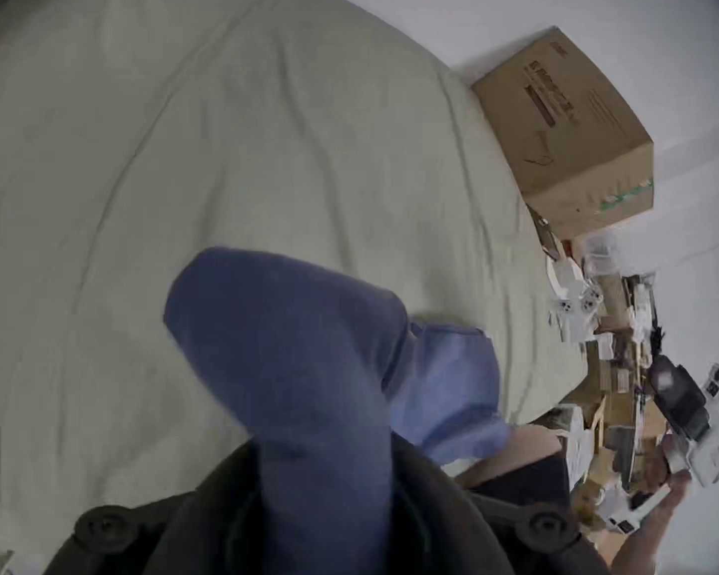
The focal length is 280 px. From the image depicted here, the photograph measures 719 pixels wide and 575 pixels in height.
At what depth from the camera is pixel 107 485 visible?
0.107m

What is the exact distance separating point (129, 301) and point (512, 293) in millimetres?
589

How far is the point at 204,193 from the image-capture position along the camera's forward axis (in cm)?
21.0

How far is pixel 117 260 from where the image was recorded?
0.510 feet

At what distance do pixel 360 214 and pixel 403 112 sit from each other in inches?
11.55

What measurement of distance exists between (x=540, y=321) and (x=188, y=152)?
0.747 m

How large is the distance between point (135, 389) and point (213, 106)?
27.9 centimetres

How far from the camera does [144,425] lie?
0.141 meters

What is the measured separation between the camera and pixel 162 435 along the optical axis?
0.146 meters

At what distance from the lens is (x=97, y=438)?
0.379 ft

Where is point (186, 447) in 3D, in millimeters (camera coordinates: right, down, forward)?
(-120, 114, 154)

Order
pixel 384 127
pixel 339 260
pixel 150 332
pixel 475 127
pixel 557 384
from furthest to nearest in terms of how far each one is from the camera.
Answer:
pixel 475 127
pixel 557 384
pixel 384 127
pixel 339 260
pixel 150 332

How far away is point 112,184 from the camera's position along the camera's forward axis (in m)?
0.160

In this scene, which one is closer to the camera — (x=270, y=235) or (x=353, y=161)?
(x=270, y=235)

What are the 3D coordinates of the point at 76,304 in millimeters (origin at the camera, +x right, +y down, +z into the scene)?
(-195, 10, 130)

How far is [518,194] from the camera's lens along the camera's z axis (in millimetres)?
773

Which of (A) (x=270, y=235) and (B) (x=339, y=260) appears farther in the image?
(B) (x=339, y=260)

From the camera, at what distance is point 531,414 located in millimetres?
485

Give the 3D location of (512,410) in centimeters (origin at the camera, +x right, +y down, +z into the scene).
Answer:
(27.7, 21.2, 43.3)

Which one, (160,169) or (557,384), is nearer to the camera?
(160,169)

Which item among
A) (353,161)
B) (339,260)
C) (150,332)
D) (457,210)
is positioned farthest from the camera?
(457,210)

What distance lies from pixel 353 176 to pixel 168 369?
27.8cm

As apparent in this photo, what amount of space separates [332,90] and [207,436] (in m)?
0.447
